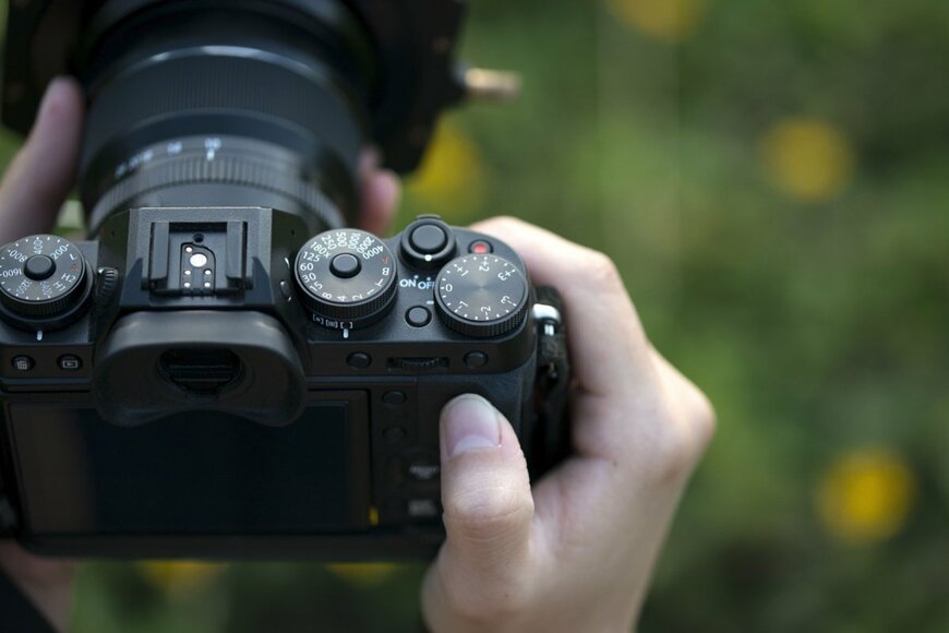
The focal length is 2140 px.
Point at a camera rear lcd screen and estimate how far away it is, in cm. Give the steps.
Position in the image: (192, 472)
Endpoints: (19, 468), (365, 472)
Span in the image = √((365 − 19)² + (472 − 468)²) = 346 px
Actual span ≈ 7.7 cm
Distance from the camera = focal length × actual span ÷ span in the image = 2140 × 7.7 ÷ 346 = 47.6 cm
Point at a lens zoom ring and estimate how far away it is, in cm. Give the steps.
Position in the image: (224, 95)
Endpoints: (95, 95), (357, 110)
Span in the image = √((357 − 95)² + (110 − 95)²) = 262 px
Actual span ≈ 6.5 cm
Distance from the camera = focal length × actual span ÷ span in the image = 2140 × 6.5 ÷ 262 = 53.1 cm
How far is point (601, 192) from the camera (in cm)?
70.4
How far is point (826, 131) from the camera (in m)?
0.750
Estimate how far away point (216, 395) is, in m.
0.446
